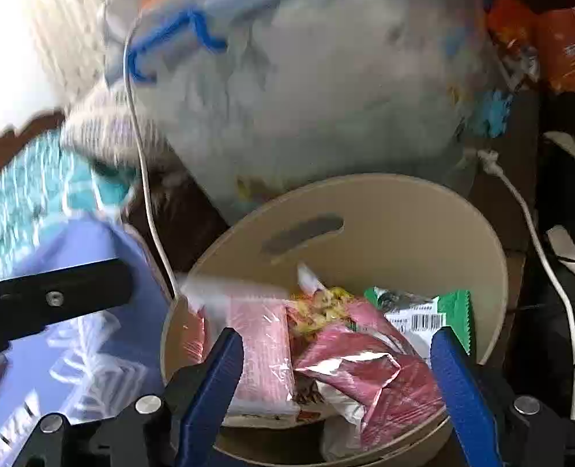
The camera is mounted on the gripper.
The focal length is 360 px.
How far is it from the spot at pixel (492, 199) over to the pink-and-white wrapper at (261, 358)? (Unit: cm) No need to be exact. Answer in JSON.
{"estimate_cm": 46}
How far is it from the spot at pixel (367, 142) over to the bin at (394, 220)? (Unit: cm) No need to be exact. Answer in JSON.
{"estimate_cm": 11}
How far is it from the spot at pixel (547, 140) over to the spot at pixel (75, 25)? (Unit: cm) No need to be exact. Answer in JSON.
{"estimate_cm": 211}
